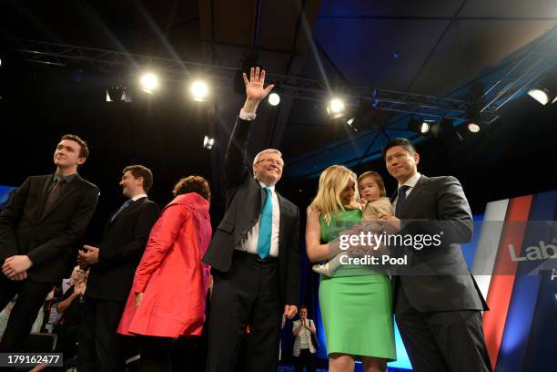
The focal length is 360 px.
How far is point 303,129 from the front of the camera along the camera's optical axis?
6762 millimetres

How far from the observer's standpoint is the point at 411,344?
184cm

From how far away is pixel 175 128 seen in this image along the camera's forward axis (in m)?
6.88

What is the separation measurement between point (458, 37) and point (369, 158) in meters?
3.57

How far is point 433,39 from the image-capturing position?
4523 millimetres

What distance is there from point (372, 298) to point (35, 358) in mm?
2097

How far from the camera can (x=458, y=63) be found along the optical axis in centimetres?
488

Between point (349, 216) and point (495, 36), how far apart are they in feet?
12.5

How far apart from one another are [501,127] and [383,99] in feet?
6.42

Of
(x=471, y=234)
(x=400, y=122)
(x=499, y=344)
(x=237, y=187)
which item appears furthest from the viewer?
(x=400, y=122)

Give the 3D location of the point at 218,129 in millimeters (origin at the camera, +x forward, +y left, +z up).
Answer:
(6527, 1084, 1035)

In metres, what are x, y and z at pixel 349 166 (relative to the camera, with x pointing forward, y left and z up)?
(8.17, -1.61, 0.45)

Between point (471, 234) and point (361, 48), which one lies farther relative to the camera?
point (361, 48)

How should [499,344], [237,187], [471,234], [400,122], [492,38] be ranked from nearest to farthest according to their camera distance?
[471,234]
[237,187]
[492,38]
[499,344]
[400,122]

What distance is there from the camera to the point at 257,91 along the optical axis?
221 centimetres

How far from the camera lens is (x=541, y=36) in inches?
171

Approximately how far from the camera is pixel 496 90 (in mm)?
5285

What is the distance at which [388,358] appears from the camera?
1786mm

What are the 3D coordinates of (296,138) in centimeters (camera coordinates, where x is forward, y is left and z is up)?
(704, -35, 94)

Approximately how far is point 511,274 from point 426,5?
4.29 meters

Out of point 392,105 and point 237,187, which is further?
point 392,105

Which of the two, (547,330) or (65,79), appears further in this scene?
(65,79)

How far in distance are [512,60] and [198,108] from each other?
15.7ft
